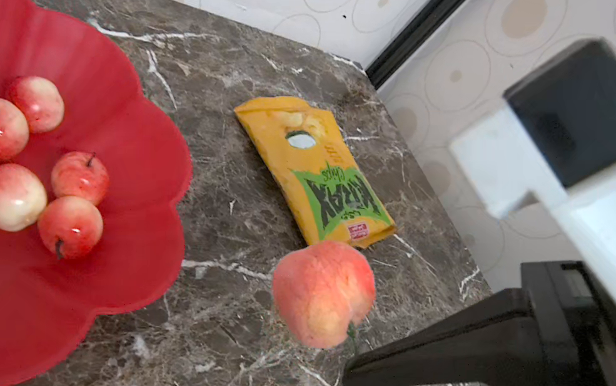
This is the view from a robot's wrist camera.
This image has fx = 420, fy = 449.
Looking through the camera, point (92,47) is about 29.8 cm away.
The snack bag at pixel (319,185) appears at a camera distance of 44.5 cm.
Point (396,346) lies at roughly 18.5 cm from the camera.
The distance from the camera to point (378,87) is 82.7 cm.
